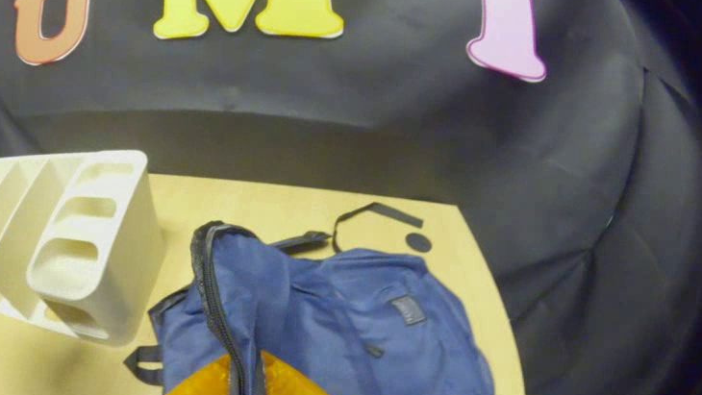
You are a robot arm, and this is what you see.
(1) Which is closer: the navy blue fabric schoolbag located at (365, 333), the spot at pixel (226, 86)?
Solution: the navy blue fabric schoolbag located at (365, 333)
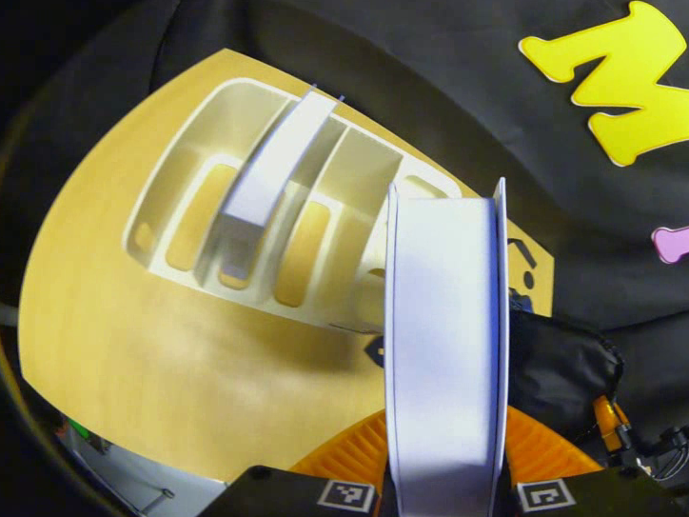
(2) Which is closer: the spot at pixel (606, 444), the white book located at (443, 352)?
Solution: the white book located at (443, 352)
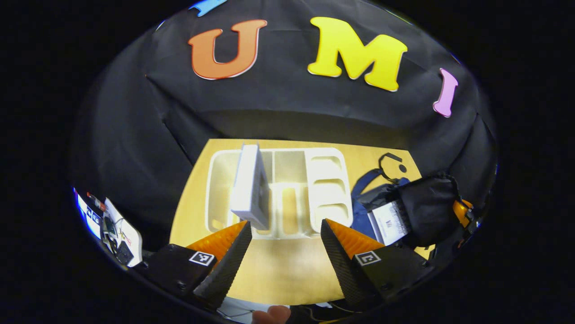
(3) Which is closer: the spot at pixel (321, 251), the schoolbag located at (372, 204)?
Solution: the spot at pixel (321, 251)
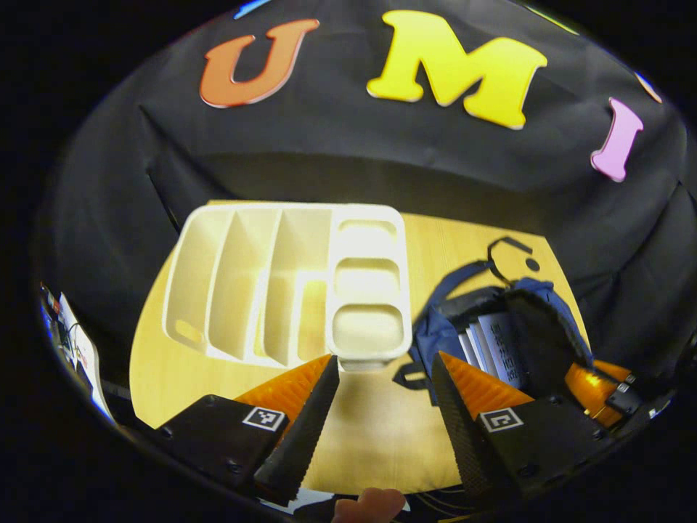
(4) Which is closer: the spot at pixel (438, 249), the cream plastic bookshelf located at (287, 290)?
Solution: the cream plastic bookshelf located at (287, 290)
